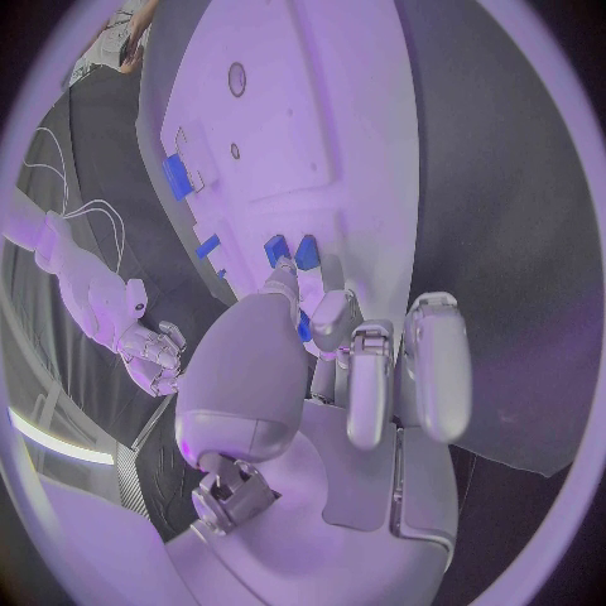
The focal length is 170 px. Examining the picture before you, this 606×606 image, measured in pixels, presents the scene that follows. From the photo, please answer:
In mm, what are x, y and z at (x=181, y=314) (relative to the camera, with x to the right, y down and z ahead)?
(-907, 61, 1050)

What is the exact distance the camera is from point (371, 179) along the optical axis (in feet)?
0.284

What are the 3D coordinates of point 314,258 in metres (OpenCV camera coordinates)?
(0.008, -0.030, 0.137)

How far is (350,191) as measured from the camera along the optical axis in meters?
0.098

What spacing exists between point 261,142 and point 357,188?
7.8 cm

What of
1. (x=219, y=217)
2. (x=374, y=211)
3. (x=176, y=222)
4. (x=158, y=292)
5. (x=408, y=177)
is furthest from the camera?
(x=158, y=292)

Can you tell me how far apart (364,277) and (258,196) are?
0.111 metres

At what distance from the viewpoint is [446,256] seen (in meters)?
0.087

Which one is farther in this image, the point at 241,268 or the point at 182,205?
the point at 182,205

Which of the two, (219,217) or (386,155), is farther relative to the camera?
(219,217)

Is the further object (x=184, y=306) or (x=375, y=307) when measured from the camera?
(x=184, y=306)

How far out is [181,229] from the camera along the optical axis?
1.591 ft

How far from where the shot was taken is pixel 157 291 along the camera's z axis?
913mm

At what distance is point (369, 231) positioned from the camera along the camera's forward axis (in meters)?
0.107

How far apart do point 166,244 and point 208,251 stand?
1051 mm

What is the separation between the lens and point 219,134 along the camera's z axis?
0.418ft

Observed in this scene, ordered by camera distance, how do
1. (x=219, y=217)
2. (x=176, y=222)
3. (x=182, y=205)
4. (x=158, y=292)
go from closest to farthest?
(x=219, y=217), (x=182, y=205), (x=176, y=222), (x=158, y=292)

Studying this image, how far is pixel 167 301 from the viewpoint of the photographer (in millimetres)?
955

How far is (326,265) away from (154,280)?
1288 mm

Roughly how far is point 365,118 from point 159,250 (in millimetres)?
1306

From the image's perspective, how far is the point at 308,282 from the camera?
175mm

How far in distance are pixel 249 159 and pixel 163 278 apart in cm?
123.8

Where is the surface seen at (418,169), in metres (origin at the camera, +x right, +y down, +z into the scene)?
(0.060, -0.057, 0.069)
